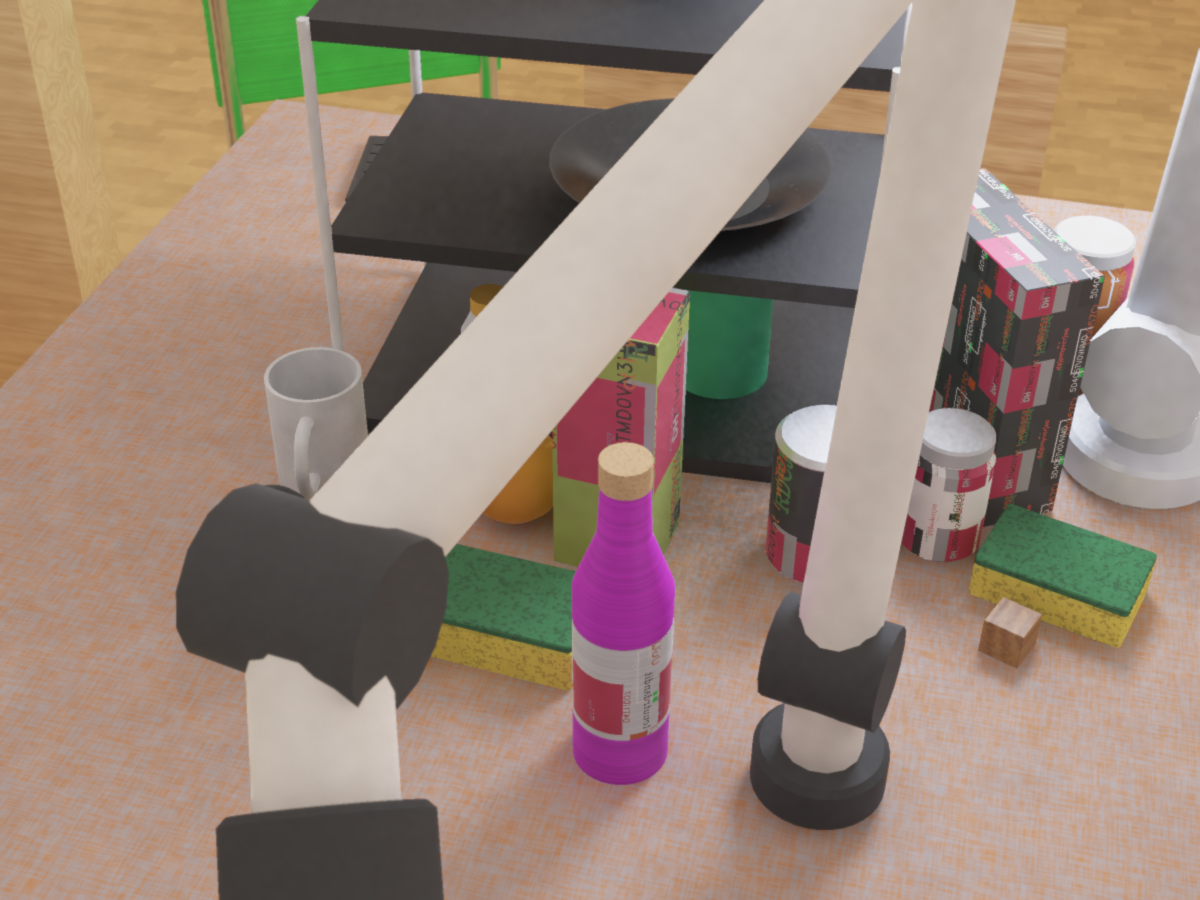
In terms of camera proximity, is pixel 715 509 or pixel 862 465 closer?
pixel 862 465

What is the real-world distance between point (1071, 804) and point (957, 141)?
1.419ft

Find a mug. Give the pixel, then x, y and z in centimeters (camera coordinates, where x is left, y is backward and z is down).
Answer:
[316, 423], at (20.4, -119.7, -1.9)

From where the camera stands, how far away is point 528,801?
101.4 cm

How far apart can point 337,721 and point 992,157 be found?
2682mm

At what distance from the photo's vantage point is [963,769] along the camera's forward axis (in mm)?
1036

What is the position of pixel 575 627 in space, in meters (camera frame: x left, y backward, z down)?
(0.014, -0.969, 0.104)

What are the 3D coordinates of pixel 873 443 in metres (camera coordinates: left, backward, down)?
(-0.145, -0.883, -0.003)

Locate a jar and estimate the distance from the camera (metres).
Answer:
(950, 486), 1.142 metres

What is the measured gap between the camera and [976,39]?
2.615ft

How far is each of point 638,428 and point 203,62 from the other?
3.054 metres

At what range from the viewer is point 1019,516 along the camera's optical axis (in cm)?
117.8

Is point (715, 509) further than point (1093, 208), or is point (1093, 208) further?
point (1093, 208)

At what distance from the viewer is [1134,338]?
3.852 ft

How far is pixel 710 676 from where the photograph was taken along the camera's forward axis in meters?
1.099

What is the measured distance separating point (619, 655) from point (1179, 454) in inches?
20.37

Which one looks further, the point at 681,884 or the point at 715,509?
the point at 715,509

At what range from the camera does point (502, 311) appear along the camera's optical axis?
0.603 m

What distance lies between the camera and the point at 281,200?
160.4 cm
